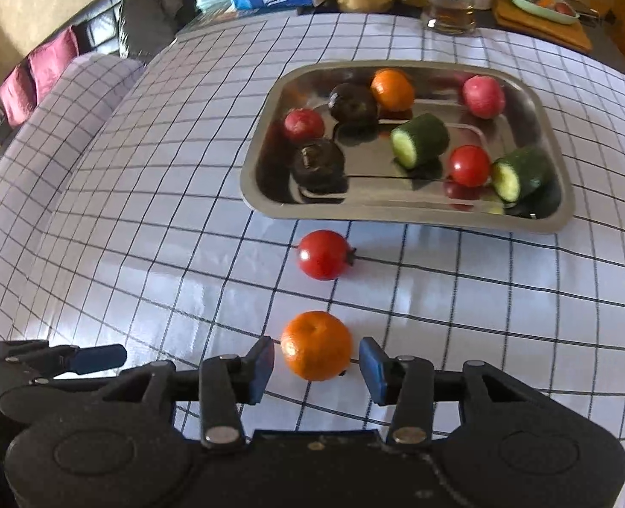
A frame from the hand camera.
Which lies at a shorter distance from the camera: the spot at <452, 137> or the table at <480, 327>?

table at <480, 327>

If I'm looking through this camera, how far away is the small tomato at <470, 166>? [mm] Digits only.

209

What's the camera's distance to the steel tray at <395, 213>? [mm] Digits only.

196

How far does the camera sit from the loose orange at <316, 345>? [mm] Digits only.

173

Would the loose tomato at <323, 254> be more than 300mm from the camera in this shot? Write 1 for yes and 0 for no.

0

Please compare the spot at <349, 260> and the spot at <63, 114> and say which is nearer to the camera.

spot at <349, 260>

